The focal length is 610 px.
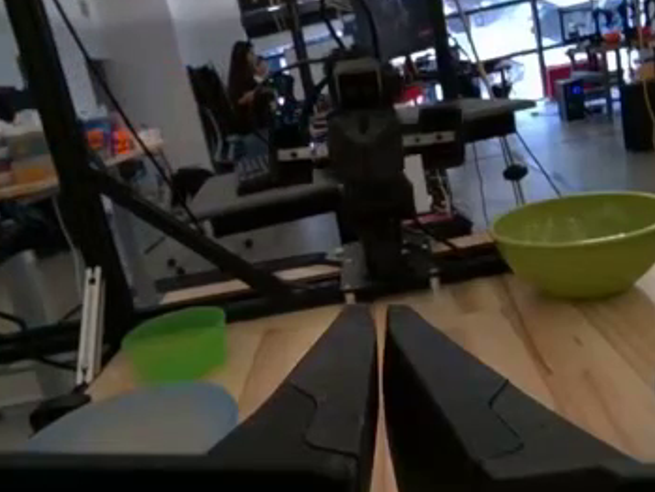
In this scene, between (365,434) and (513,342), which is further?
(513,342)

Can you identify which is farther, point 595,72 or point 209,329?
point 595,72

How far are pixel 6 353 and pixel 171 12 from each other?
4.591 m

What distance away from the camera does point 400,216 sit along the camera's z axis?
2.523 ft

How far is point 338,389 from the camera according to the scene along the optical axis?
0.072 metres

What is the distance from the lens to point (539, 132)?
17.513ft

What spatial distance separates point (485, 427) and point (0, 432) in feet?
9.092

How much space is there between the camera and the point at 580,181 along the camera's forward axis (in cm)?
375.2

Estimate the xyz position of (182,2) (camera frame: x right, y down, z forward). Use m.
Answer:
(-1.181, -1.982, 4.875)

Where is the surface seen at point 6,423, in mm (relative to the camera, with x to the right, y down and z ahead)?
(-1302, 718, 2460)

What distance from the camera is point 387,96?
618mm

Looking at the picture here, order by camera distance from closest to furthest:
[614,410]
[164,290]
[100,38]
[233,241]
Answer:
[614,410], [164,290], [233,241], [100,38]

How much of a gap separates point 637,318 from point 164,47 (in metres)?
4.898

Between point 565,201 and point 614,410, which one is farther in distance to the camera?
point 565,201

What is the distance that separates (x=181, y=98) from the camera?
494.6 centimetres

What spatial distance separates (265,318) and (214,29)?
15.229 feet

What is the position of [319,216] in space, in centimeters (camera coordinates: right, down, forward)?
(-1.7, -6.2, 129.7)

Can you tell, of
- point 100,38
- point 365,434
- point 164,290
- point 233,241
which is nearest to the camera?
point 365,434

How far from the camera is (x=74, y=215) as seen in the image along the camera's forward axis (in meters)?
0.768

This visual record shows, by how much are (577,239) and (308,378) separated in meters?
0.678

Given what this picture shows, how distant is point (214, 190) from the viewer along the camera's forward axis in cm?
145.8

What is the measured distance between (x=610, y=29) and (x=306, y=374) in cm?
564.9

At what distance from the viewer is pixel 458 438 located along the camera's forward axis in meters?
0.063
